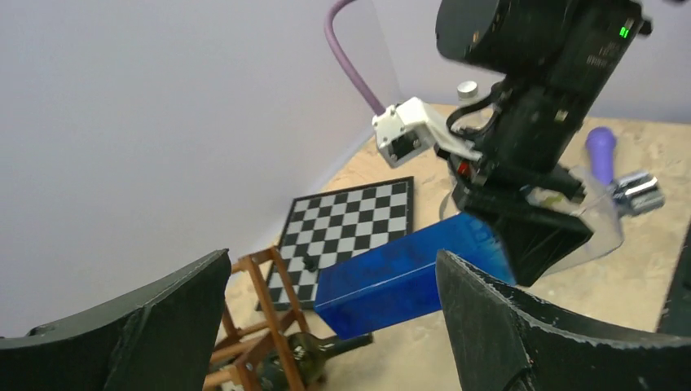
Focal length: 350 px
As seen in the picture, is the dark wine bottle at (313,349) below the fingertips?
yep
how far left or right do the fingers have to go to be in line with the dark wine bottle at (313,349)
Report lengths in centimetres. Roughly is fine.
left by 5 cm
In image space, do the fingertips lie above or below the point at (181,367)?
above
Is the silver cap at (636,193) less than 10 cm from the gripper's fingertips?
nope
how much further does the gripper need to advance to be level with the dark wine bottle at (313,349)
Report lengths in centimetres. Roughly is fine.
9 cm
